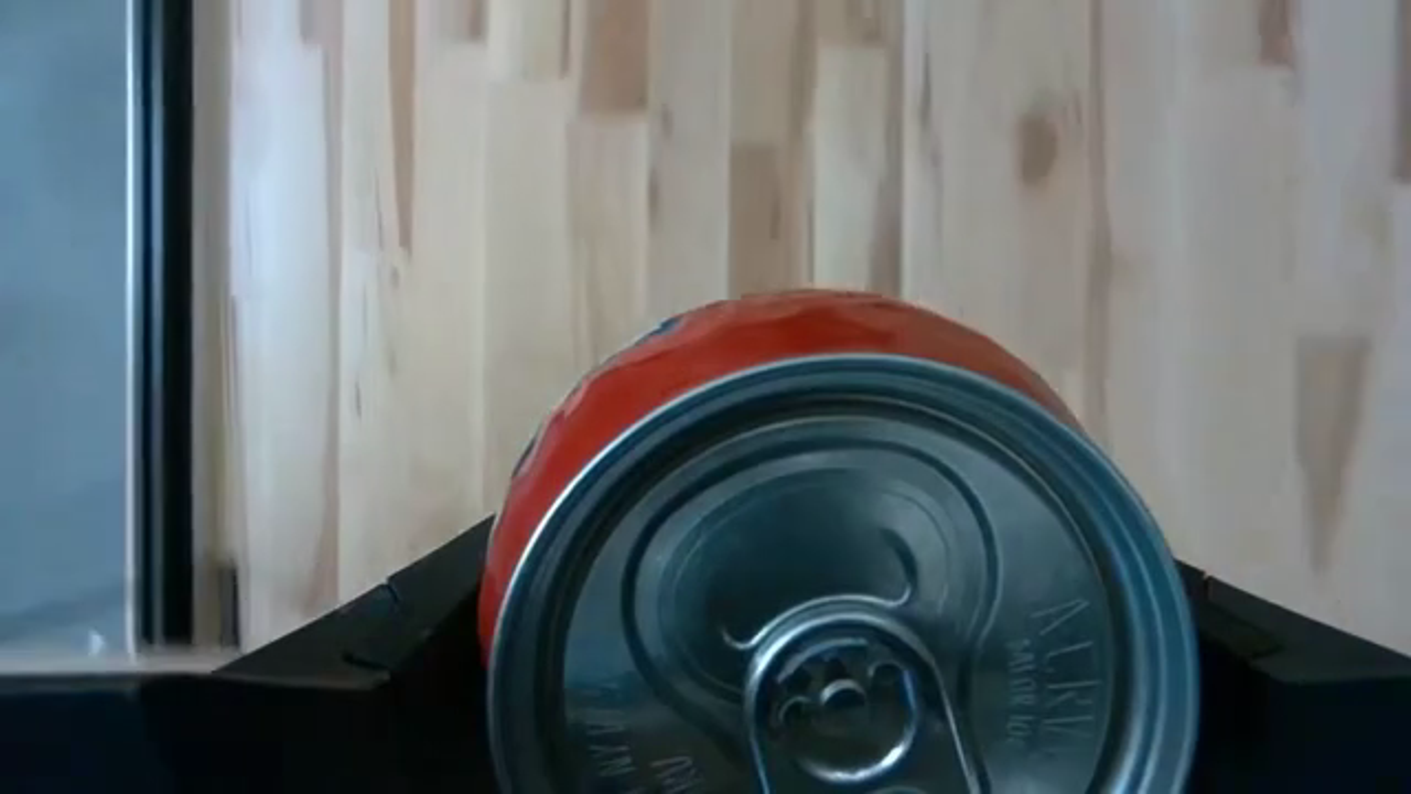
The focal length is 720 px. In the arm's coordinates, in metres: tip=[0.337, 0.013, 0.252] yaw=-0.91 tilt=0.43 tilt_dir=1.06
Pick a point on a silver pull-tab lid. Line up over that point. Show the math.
Silver pull-tab lid: pixel (838, 576)
Going straight down, the gripper lands at: (776, 527)
Offset right in the image: about 0.011 m
Offset up in the image: about 0.001 m
Image right, in the arm's axes = (cos(yaw), sin(yaw)) = (cos(-0.91), sin(-0.91)) = (0.614, -0.790)
Image up, in the arm's axes = (-sin(yaw), cos(yaw)) = (0.790, 0.614)
Move = offset right * image right + offset up * image up = 0.011 * (0.614, -0.790) + 0.001 * (0.790, 0.614) = (0.008, -0.008) m
Target = tip + move = (0.337, 0.013) + (0.008, -0.008) = (0.345, 0.005) m
Distance to move = sqrt(0.008^2 + (-0.008)^2) = 0.011 m
Lined up to begin with (within 0.02 m)? 0.011 < 0.02, so yes
